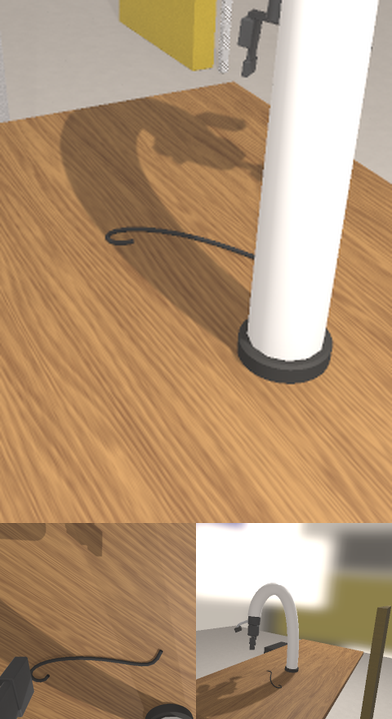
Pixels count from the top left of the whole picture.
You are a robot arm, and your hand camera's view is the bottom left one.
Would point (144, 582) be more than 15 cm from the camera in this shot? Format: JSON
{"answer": true}
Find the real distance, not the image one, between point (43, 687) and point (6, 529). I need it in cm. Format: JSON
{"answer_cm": 25.9}
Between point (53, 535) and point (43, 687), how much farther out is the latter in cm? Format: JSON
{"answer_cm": 11.8}
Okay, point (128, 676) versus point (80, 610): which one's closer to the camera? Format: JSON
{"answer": "point (80, 610)"}
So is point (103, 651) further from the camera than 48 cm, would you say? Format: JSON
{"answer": false}
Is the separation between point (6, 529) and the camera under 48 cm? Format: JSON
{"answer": true}
